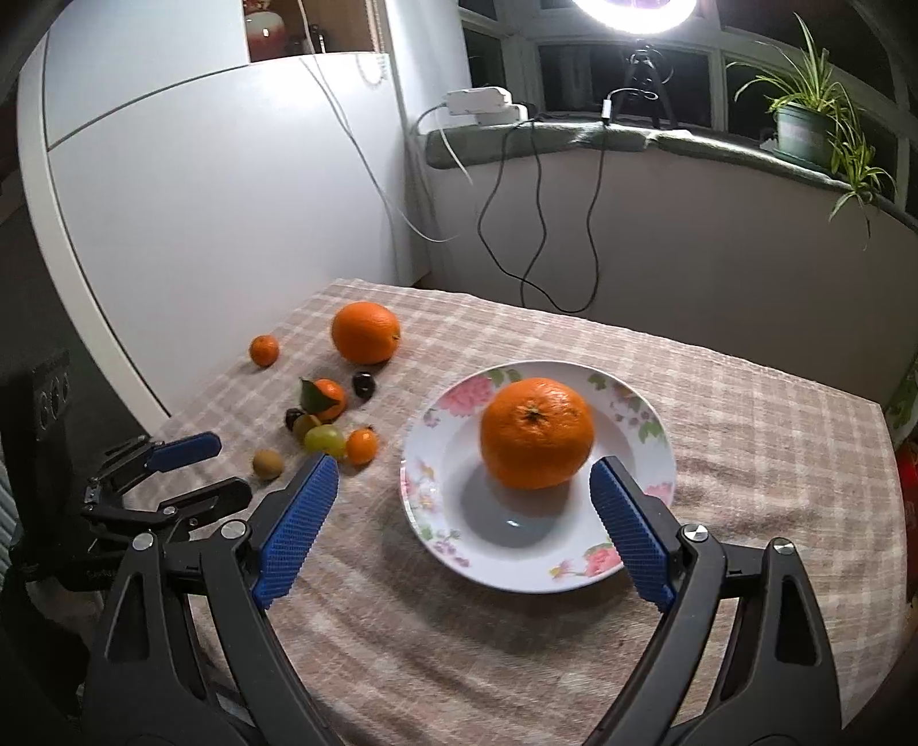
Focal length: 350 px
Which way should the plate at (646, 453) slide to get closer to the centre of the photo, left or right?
left

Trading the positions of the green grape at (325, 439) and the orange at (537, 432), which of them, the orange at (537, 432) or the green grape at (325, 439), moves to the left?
the orange

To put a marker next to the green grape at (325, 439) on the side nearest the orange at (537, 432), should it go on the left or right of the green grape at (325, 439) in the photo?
right

